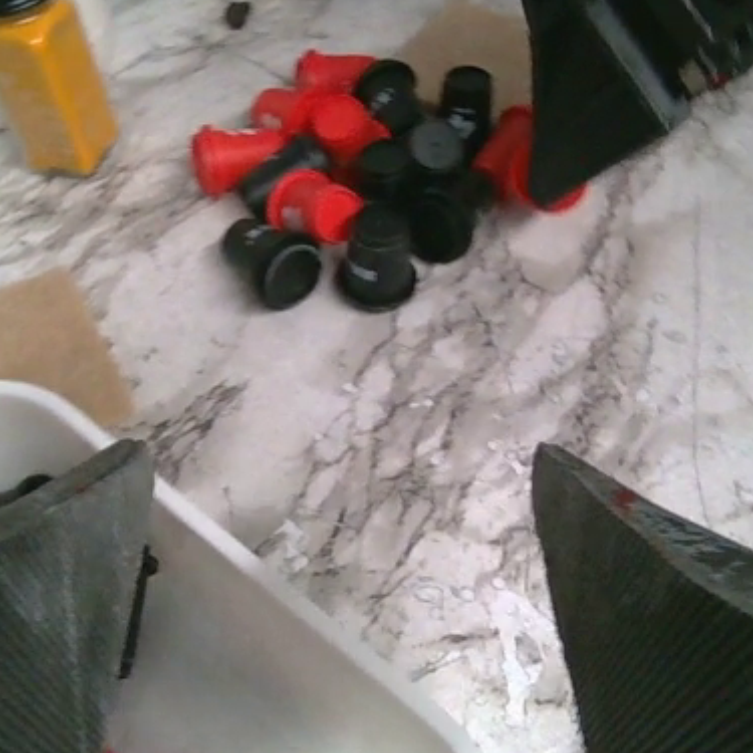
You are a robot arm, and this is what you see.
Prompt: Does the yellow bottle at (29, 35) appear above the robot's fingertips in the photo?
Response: Yes.

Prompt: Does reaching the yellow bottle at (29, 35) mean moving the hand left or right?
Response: That's left.

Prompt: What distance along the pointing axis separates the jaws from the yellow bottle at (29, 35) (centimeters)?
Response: 26.6 centimeters along the approach axis.

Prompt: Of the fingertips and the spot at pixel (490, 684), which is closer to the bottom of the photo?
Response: The spot at pixel (490, 684) is closer to the bottom edge than the fingertips.

